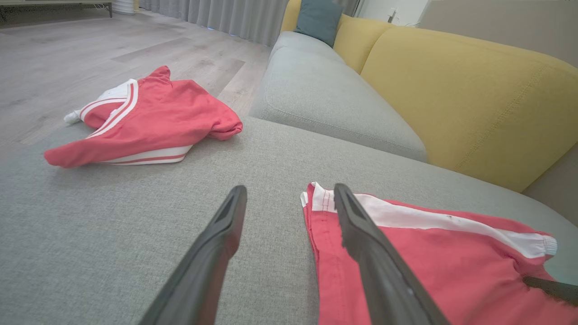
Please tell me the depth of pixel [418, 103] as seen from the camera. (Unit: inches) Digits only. 33.1
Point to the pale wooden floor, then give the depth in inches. [90, 45], 57.3 inches
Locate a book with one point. Book not found
